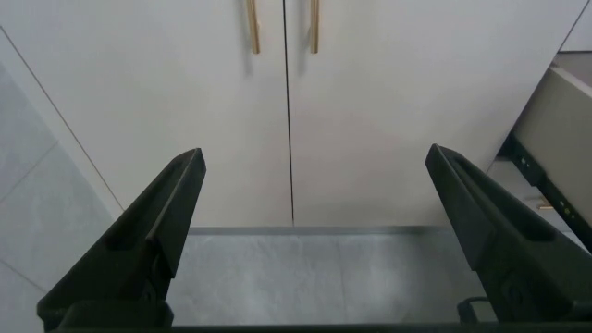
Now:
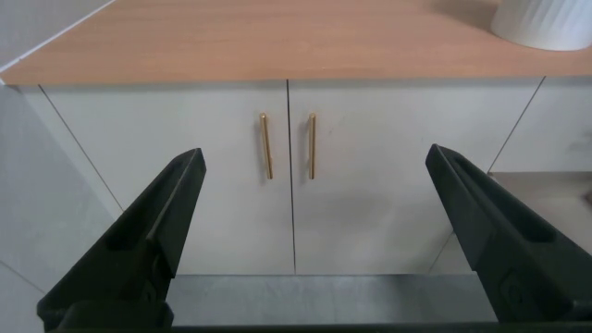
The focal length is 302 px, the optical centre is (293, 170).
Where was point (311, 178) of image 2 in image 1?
[313, 53]
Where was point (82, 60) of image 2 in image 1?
out of view
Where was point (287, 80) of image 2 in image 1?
out of view
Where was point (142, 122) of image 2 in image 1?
out of view
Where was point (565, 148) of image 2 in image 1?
out of view
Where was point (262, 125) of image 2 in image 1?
out of view
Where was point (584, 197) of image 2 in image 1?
out of view
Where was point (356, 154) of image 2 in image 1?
[377, 10]
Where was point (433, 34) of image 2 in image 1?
out of view
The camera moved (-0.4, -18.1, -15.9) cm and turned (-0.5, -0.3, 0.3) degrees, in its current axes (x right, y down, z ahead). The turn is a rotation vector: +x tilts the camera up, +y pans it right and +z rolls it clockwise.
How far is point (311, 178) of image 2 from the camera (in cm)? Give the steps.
In image 1: (313, 53)
Lens distortion: small
Without the rotation = (313, 53) rotated by (0.5, 0.3, -0.3) degrees = (314, 50)
Disparity in y = 50 - 178 = -128 px
Pixels from centre = 50 - 170 = -120 px
Depth = (focal length * move down - pixels from centre * move ahead) / disparity = (302 * (-18.1) - (-120) * (-15.9)) / (-128) = (-5466.2 - 1908) / (-128) = -7374.2 / (-128) = 57.6 cm
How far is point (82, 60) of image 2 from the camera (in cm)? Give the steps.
In image 1: out of view, so can't triangulate
Estimated depth ≈ 43.8 cm
